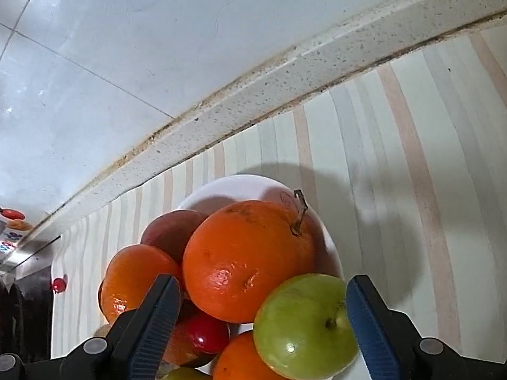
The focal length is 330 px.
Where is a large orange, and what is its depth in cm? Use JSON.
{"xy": [243, 260], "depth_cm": 17.6}
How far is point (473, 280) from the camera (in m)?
0.16
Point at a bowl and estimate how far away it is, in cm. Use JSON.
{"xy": [331, 255], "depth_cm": 19.2}
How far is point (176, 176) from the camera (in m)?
0.37
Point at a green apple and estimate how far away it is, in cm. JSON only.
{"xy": [304, 327], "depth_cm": 13.4}
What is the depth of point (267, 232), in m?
0.18
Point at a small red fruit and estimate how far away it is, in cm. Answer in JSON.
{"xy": [208, 333], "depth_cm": 19.9}
